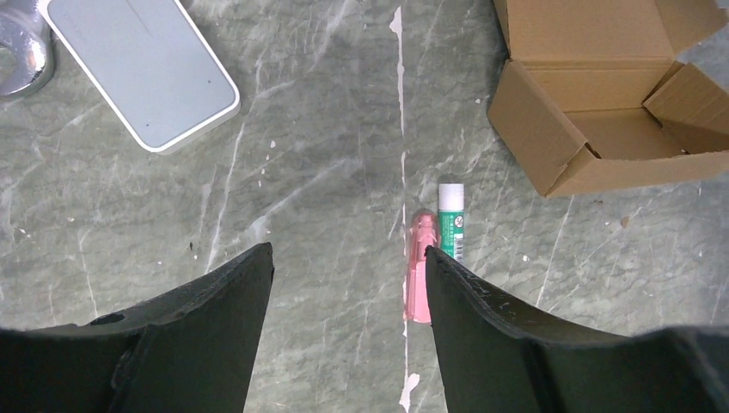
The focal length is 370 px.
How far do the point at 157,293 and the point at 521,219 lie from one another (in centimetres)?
29.6

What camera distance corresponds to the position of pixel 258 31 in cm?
26.3

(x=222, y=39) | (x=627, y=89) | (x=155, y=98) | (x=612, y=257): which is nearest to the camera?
(x=155, y=98)

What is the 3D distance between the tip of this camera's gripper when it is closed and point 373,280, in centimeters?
15.0

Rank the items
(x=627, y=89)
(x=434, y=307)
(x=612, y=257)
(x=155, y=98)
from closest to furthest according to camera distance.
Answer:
(x=434, y=307), (x=155, y=98), (x=627, y=89), (x=612, y=257)

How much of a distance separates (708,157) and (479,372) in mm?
284

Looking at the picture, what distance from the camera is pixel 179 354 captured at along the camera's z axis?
7.4 cm

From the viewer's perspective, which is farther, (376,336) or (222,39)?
(376,336)

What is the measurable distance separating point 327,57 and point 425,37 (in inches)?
3.29

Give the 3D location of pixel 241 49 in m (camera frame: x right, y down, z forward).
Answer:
(-0.086, -0.112, 0.260)

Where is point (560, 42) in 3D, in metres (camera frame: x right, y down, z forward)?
(0.157, -0.133, 0.293)

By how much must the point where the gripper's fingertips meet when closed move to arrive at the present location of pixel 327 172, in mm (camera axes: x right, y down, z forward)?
(-21, -45, 131)

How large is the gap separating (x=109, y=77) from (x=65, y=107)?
0.041m

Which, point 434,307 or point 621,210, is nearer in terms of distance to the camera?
point 434,307

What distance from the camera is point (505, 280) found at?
327 mm

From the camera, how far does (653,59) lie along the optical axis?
316mm

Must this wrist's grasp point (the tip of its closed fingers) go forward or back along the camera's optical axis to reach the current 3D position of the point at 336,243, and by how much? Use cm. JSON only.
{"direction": "forward", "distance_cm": 13.5}

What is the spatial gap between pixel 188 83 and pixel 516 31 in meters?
0.240

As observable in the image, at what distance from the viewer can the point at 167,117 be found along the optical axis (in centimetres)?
23.0

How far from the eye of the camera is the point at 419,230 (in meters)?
0.294

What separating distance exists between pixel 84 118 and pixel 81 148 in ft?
0.064

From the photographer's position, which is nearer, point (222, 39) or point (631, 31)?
point (222, 39)

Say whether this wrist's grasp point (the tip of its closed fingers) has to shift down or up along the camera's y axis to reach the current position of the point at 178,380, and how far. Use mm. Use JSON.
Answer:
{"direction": "down", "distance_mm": 17}

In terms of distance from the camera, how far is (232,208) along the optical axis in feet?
0.863

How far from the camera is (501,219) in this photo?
0.323 m

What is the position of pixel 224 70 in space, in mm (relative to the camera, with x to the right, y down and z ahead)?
(-90, -89, 238)

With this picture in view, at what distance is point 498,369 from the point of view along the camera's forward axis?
7.0 centimetres
